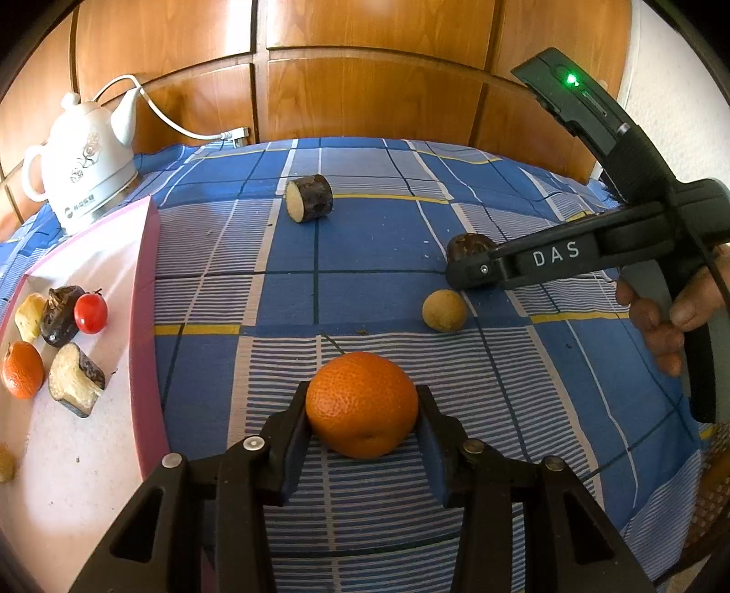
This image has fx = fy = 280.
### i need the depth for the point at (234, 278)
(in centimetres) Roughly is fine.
Depth: 17 centimetres.

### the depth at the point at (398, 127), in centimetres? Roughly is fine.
The point at (398, 127) sits about 40 centimetres away.

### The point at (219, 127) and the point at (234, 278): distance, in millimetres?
Estimated: 380 millimetres.

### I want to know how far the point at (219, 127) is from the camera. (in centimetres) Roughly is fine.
The point at (219, 127) sits about 35 centimetres away.

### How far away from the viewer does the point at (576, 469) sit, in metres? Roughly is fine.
Around 0.10 metres.

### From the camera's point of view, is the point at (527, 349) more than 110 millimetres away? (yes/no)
yes

